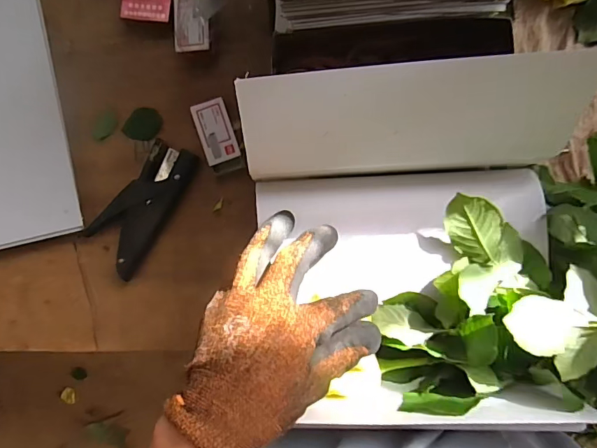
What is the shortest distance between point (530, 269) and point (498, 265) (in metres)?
0.028

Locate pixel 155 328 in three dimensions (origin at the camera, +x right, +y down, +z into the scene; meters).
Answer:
(-0.164, 0.118, 0.483)

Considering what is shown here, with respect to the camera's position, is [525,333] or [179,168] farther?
[179,168]

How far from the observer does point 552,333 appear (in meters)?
0.280

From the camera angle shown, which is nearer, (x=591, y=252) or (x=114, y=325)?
(x=591, y=252)

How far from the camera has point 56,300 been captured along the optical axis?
0.480 metres

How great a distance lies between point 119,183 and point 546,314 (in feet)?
1.366

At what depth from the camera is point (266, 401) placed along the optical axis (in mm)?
244

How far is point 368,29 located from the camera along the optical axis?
1.376 feet

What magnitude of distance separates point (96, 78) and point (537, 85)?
17.02 inches

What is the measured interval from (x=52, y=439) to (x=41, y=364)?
0.958 feet

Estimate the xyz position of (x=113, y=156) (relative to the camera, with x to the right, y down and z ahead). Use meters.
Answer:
(-0.214, -0.077, 0.478)

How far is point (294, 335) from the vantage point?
0.257 m

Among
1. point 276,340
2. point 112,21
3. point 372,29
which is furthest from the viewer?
point 112,21

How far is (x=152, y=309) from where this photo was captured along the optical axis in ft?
1.575

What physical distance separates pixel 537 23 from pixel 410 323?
0.352m

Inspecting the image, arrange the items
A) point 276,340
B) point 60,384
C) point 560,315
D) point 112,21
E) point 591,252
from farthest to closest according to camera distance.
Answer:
point 60,384
point 112,21
point 591,252
point 560,315
point 276,340

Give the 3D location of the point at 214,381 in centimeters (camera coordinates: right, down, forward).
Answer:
(-5.0, 9.1, 25.1)

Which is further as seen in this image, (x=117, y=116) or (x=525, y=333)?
(x=117, y=116)

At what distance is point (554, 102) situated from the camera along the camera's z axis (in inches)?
10.92

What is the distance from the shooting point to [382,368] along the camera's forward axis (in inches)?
12.87

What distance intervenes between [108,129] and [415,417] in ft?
1.363

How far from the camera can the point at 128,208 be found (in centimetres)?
45.2
